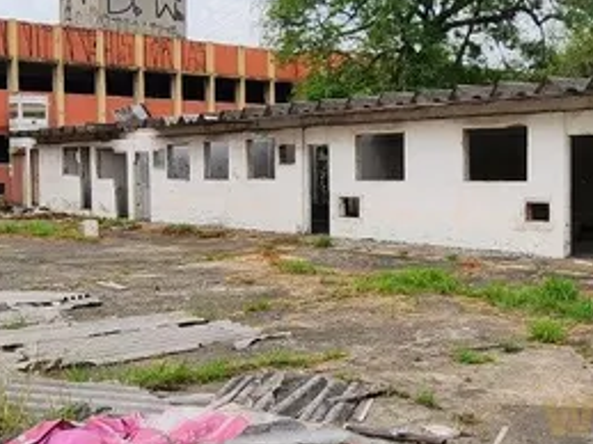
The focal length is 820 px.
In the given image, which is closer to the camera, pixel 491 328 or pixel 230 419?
pixel 230 419

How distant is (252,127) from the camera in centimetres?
1883

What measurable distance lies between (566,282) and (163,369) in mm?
5552

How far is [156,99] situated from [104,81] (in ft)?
9.02

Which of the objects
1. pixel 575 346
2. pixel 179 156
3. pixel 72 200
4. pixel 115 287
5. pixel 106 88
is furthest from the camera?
pixel 106 88

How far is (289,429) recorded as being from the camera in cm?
448

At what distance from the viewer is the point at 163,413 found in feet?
16.0

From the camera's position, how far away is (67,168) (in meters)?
26.9

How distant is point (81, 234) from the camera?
19.6 meters

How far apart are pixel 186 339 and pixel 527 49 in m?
18.8

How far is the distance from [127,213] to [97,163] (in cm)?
219

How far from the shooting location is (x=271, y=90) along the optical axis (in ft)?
118

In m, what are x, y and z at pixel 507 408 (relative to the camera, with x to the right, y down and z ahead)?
(1.39, 1.21, 5.29)

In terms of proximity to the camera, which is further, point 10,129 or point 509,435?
point 10,129

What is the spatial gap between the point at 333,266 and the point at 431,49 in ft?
38.6

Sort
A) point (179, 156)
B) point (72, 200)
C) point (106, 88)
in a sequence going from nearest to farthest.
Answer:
point (179, 156), point (72, 200), point (106, 88)

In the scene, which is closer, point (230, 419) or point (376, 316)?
point (230, 419)

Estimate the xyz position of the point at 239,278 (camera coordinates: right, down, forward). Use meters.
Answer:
(-0.77, 0.78, 11.76)

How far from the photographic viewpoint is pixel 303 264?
12.9m

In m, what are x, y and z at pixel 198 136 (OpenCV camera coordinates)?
(-2.41, -2.19, 20.88)

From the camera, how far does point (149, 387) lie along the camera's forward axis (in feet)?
19.5

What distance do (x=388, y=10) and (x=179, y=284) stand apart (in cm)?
1355

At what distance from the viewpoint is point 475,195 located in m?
14.1
